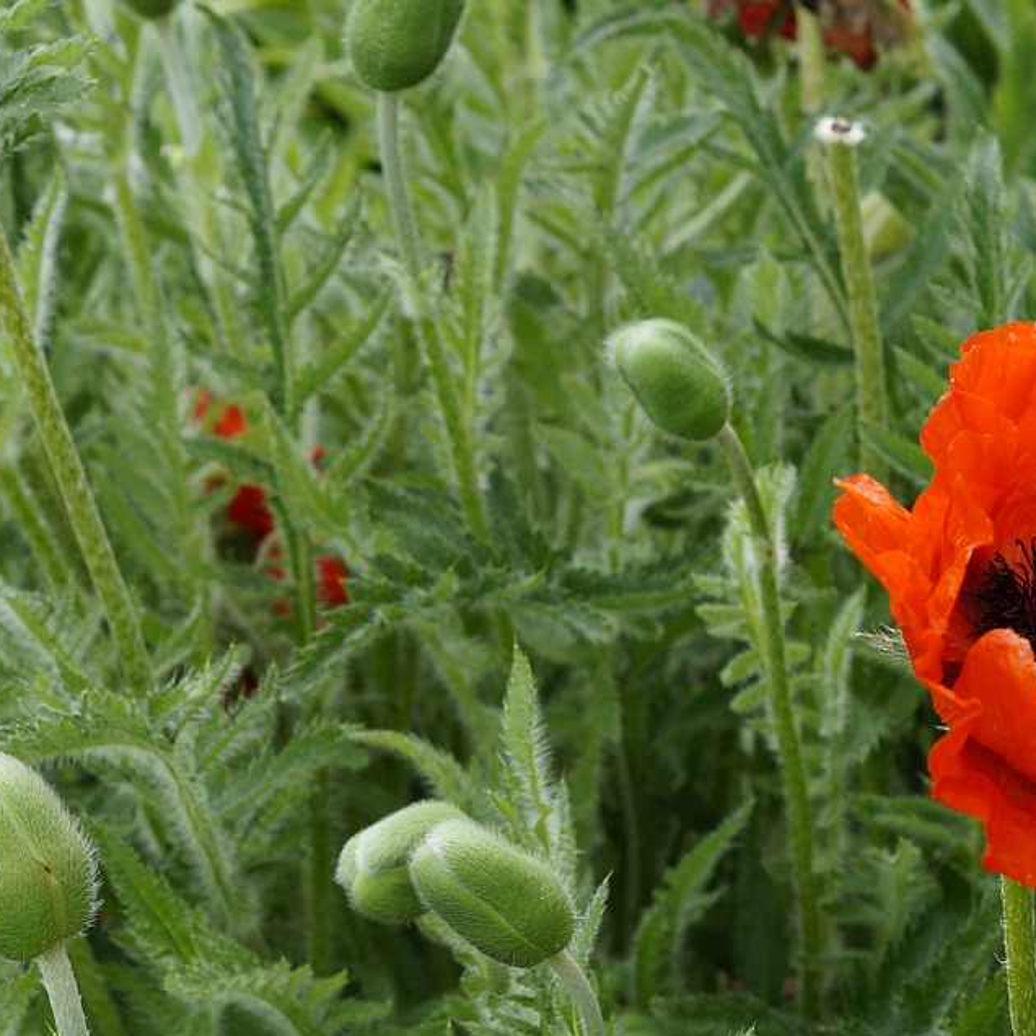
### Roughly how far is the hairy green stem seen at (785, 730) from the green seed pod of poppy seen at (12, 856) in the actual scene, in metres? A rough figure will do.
~0.19 meters

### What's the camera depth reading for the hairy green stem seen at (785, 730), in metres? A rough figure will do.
~0.63 meters

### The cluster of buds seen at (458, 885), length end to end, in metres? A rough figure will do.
~0.04 meters

